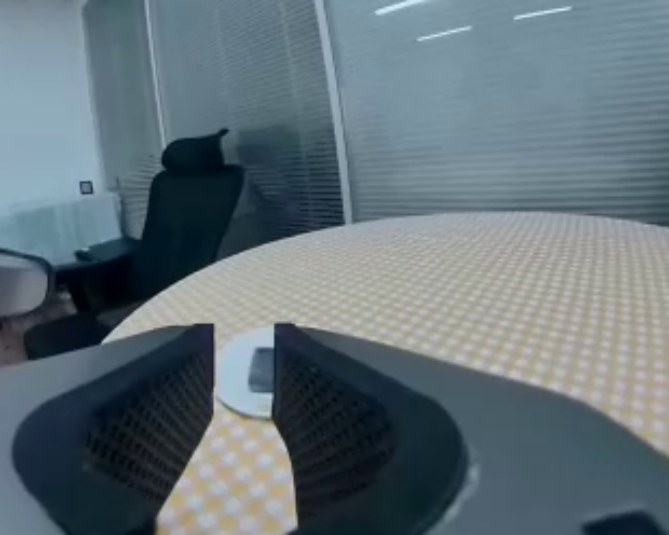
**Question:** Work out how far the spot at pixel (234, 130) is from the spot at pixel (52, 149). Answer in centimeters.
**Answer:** That's roughly 180.7 centimeters.

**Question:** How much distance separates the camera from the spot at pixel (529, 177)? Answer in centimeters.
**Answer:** I'd say 83.0 centimeters.

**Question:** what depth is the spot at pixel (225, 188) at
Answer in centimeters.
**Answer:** That's 101.8 centimeters.

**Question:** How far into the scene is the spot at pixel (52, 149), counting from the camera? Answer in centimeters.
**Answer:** 178.0 centimeters or so.

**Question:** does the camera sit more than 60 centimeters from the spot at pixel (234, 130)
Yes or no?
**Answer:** yes

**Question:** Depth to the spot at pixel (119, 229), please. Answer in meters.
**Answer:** 2.063 meters from the camera.

